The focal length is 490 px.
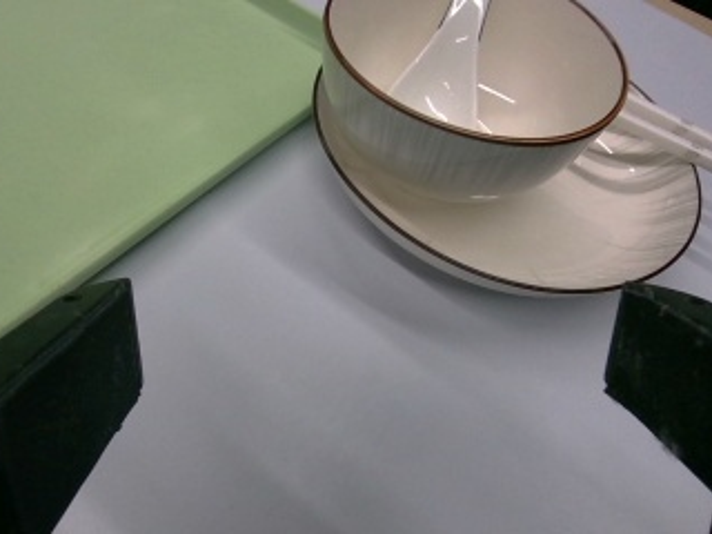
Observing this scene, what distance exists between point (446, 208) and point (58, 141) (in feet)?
0.584

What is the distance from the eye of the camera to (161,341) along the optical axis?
17.2cm

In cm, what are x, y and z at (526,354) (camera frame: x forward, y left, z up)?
(19.7, -6.8, -3.5)

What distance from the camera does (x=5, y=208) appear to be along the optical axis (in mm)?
187

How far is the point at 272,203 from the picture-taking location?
0.216 metres

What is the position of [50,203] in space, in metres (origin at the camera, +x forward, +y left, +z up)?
(0.192, 0.126, 0.026)

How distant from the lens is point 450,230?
219 millimetres

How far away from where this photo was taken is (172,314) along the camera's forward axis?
0.586 feet

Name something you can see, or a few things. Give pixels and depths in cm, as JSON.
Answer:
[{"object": "bowl", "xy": [468, 159], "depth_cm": 16.2}]

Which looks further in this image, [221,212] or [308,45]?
[308,45]

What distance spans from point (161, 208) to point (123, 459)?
0.330 ft

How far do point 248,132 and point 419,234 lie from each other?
9.8 cm

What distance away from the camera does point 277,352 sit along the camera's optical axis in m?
0.178

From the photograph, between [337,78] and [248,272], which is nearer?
[337,78]

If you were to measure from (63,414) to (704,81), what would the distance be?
1.367 ft

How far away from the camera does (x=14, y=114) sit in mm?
213

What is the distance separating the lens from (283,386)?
6.76 inches
